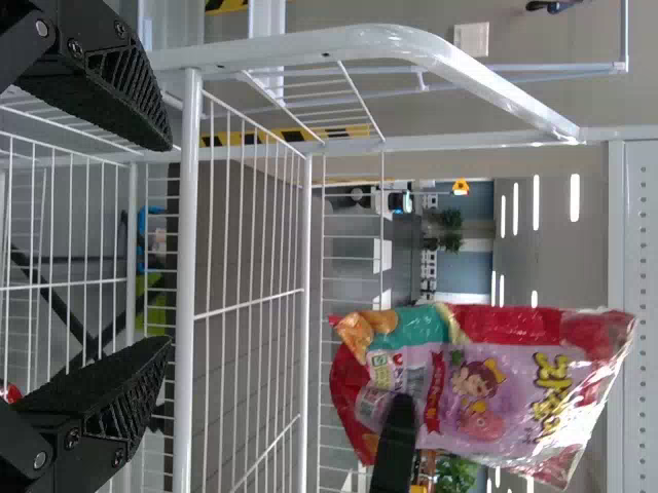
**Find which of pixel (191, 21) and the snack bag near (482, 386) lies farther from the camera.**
pixel (191, 21)

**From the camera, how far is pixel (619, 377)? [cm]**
42.2 cm

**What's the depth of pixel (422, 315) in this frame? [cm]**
32.3 cm

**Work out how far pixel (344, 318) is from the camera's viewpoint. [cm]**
31.3 cm

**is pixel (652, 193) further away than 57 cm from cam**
no

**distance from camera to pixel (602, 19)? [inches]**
51.5 in

